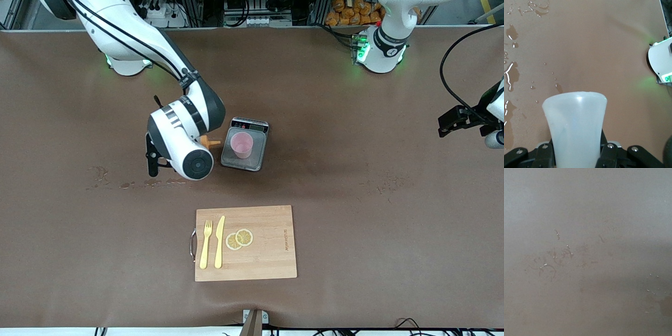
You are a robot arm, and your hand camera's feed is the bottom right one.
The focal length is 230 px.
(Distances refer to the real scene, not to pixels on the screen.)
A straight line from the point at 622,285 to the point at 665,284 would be 4.3 inches long.
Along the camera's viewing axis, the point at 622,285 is 23.5 inches out.
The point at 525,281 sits 22.6 inches from the camera.
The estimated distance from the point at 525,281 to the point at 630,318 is 11.6 inches.
